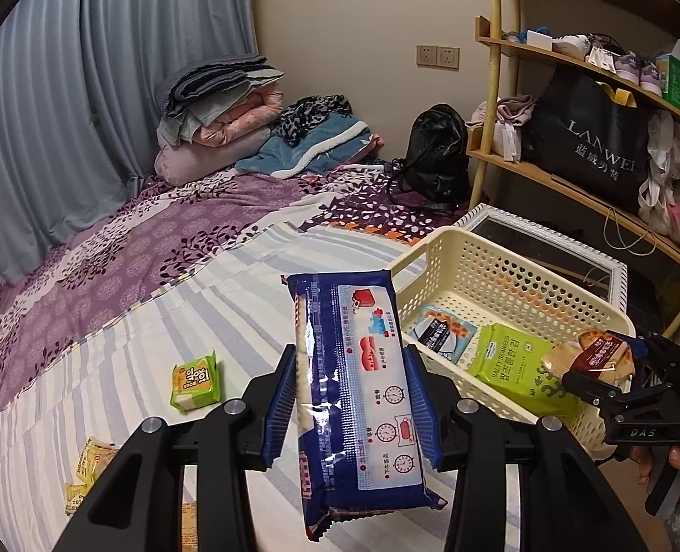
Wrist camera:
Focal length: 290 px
Q: how far away is the point at x=223, y=169 from the camera in this shot
A: 2359 millimeters
B: 622 millimeters
C: 1211 millimeters
A: C
Q: Is the point at x=158, y=204 at a shallower depth than the point at x=261, y=393?
A: No
B: Yes
A: A
Q: Depth estimate for the point at x=452, y=114, please.
A: 289 millimeters
B: 180 millimeters
C: 464 millimeters
D: 745 millimeters
A: D
Q: How far does the camera sit from the point at x=317, y=121?
A: 1599 millimeters
B: 2280 millimeters
C: 3250 millimeters
D: 1122 millimeters
A: D
